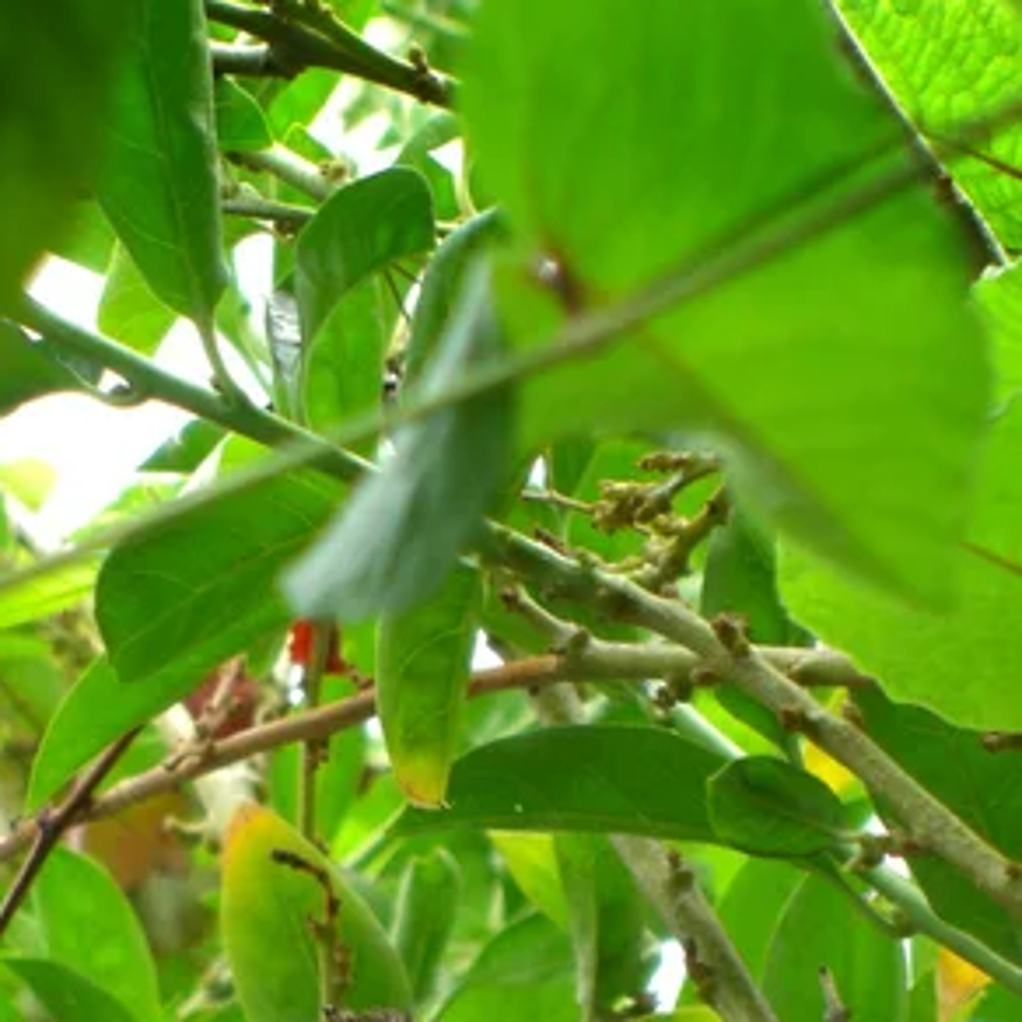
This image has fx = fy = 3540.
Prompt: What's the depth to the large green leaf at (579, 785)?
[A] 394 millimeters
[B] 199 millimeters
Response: [A] 394 millimeters

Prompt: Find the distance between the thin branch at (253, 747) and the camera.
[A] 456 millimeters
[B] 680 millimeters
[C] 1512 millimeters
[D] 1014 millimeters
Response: [A] 456 millimeters

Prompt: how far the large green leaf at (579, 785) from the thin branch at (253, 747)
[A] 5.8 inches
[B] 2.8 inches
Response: [B] 2.8 inches

